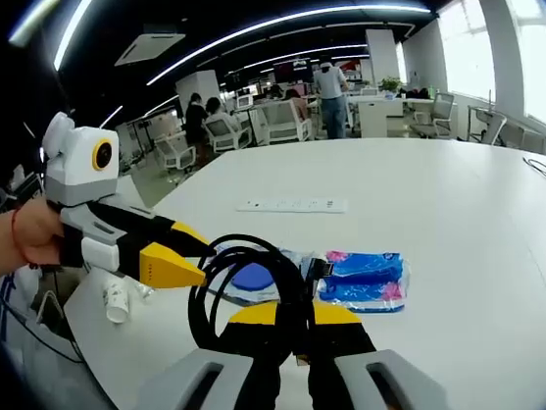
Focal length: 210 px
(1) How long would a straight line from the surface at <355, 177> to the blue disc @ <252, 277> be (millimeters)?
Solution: 422 mm
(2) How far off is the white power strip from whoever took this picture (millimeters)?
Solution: 524 mm
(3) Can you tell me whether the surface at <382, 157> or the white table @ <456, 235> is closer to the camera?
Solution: the white table @ <456, 235>
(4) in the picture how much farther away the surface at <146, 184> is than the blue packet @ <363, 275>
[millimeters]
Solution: 3715 mm
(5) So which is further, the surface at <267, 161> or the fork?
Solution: no fork in view
